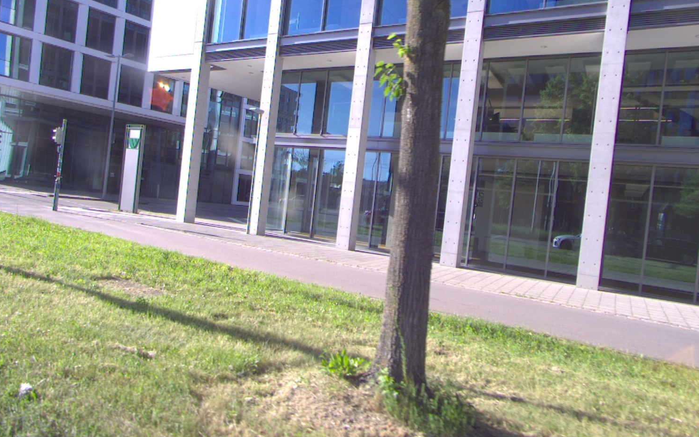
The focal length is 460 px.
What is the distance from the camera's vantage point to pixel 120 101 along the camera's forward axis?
36556mm

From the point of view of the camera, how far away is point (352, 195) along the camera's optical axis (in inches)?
622

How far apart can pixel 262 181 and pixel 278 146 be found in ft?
8.74

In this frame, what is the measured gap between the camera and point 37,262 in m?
6.75

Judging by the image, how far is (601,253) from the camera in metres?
12.1

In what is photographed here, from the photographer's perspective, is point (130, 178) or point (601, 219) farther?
point (130, 178)

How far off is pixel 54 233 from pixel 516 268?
1449 cm

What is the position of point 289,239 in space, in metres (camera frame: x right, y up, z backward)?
(-2.31, -0.78, -18.09)

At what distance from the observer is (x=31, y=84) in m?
31.9

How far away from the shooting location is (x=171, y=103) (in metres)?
39.6

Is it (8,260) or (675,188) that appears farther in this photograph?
(675,188)

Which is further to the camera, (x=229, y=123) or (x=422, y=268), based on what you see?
(x=229, y=123)

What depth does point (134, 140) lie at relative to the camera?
72.5ft

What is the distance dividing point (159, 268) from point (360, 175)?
9070 millimetres

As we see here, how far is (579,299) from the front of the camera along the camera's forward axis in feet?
34.4

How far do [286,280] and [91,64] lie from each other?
111ft

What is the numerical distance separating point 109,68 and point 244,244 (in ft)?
94.6

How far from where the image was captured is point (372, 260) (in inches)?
543

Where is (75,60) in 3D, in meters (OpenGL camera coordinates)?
(-20.15, 11.19, -33.70)

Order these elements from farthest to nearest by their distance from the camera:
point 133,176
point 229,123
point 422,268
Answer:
1. point 229,123
2. point 133,176
3. point 422,268

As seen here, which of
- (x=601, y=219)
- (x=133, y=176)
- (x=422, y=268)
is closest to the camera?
(x=422, y=268)

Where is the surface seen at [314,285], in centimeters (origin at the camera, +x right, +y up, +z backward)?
(-68, -126, -915)

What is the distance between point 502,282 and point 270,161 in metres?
9.97
